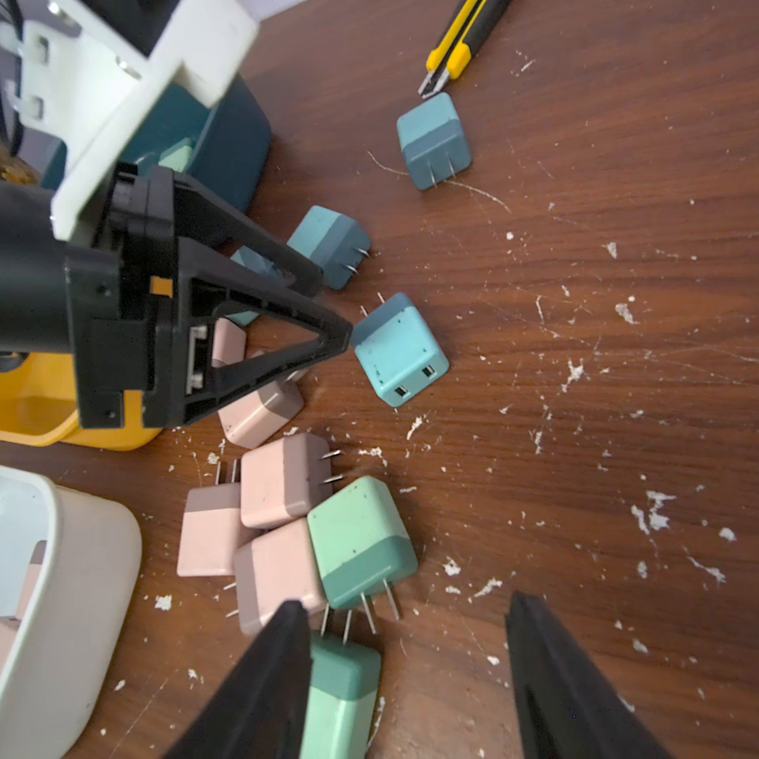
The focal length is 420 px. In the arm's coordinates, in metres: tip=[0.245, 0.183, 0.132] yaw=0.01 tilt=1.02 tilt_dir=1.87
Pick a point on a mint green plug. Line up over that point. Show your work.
Mint green plug: at (339, 689)
Spot straight below the gripper: (509, 626)
Gap right in the picture ~ -0.069 m
Gap up in the picture ~ -0.022 m
Picture right, in the arm's axes = (cos(yaw), sin(yaw)) = (cos(0.01), sin(0.01)) = (1.000, 0.010)
Picture up, in the arm's axes = (-sin(yaw), cos(yaw)) = (-0.010, 1.000)
Move = gap right * picture right + gap up * picture up = -0.069 * (1.000, 0.010) + (-0.022) * (-0.010, 1.000) = (-0.069, -0.023) m
Goal = tip + move = (0.245, 0.183) + (-0.069, -0.023) = (0.176, 0.160) m
Distance to move = sqrt((-0.069)**2 + (-0.023)**2) = 0.073 m
Lined up before moving (within 0.02 m)? 0.073 >= 0.02, so no
